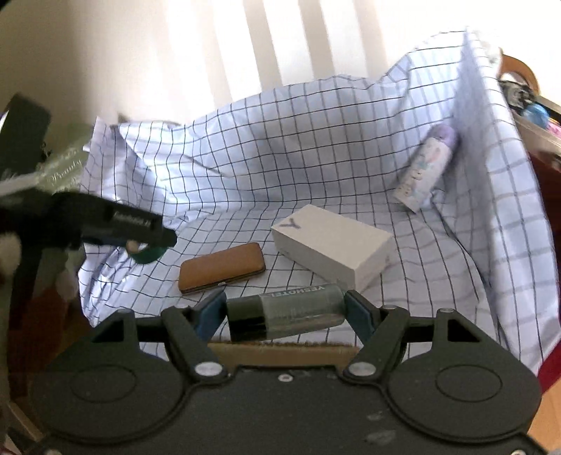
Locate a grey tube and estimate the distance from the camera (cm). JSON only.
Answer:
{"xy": [291, 312], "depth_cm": 12.0}

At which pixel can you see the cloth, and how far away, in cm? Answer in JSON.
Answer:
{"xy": [316, 133], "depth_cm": 53.3}

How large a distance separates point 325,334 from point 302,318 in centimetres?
19.5

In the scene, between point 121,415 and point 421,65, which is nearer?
point 121,415

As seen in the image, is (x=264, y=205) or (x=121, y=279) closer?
(x=121, y=279)

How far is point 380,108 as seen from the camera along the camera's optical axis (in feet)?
1.554

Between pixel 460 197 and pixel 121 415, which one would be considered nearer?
pixel 121 415

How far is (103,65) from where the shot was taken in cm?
52.6

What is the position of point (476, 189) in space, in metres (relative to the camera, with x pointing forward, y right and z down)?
(0.346, 0.311, -0.067)

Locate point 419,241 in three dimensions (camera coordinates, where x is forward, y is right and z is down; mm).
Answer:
(397, 219, 18)

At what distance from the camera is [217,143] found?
1.831 feet

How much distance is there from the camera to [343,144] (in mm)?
533

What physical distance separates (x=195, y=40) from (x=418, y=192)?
24.54 inches

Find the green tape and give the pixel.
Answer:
(149, 254)

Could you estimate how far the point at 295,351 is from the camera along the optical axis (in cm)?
27.6

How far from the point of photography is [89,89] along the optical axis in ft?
1.851

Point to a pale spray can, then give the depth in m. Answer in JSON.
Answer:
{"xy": [426, 168], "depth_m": 0.428}

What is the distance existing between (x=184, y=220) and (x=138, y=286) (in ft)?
0.727

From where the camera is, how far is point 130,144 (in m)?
0.566

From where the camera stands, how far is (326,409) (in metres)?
0.043

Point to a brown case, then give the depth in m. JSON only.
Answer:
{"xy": [221, 268], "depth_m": 0.418}

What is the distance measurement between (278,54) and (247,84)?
104mm

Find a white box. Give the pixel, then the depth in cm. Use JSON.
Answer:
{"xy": [331, 247], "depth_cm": 35.6}
